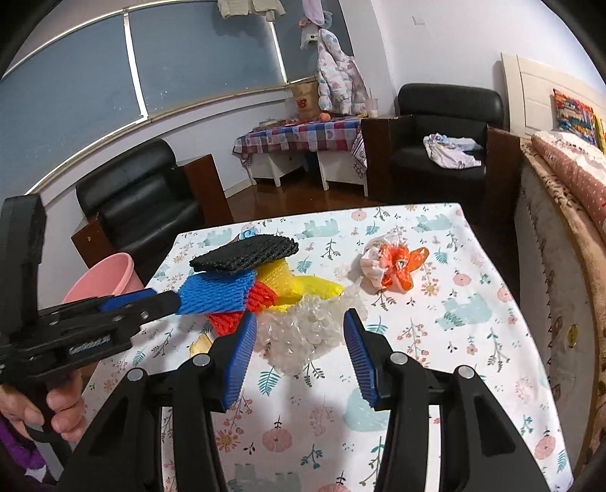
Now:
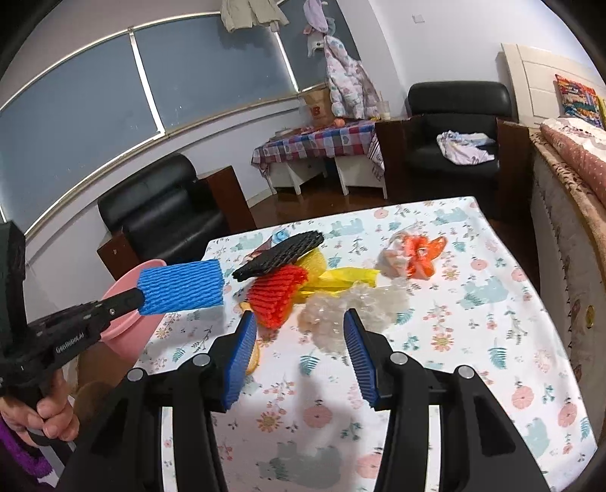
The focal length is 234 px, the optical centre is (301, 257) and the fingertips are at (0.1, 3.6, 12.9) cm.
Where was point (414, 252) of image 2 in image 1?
[392, 263]
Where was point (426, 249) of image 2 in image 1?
[405, 261]
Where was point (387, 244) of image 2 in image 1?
[362, 251]
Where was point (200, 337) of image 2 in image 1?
[160, 341]
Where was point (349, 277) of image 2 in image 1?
[315, 287]
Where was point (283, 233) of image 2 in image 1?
[251, 232]
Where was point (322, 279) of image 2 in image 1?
[286, 288]
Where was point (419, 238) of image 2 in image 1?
[398, 248]
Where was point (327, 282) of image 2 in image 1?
[292, 292]
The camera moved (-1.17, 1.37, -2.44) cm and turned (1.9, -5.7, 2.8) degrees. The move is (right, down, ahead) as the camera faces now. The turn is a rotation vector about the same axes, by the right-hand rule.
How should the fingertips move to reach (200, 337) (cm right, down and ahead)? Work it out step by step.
Match in image 1: (160, 341)
Lens distortion: too large to triangulate
Depth by eye ≈ 26.9 cm
Right of the camera ≈ -13.1 cm
Down from the camera ≈ 10.4 cm
From the fingertips = (right, down, depth) − fingertips = (-13.1, 10.4, 26.9) − (0.1, 3.6, 12.9) = (-13.2, 6.8, 14.0) cm
Between the fingers? no
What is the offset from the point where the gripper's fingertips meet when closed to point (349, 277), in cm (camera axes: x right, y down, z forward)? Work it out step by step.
Match in image 1: (315, 287)
Lens distortion: small
With the camera's turn undone = (315, 287) rotated by (-1.9, 5.7, -2.8) degrees = (340, 294)
Parallax in y = 294 − 277 = 17 px
Pixels from centre = 294 − 257 = 37 px
Depth = (focal length × move down − pixels from centre × move ahead) / parallax = (234 × 1.37 − 37 × (-2.44)) / 17 = (320.58 − (-90.28)) / 17 = 410.86 / 17 = 24.2 cm
Right of the camera = (x − centre x) × depth / focal length = (349 − 301) × 24.2 / 234 = 5.0 cm
Down from the camera = (y − centre y) × depth / focal length = (277 − 257) × 24.2 / 234 = 2.1 cm
From the fingertips = (right, down, depth) − fingertips = (5.0, 2.1, 24.2) − (0.1, 3.6, 12.9) = (4.9, -1.5, 11.3) cm
Between the fingers? no
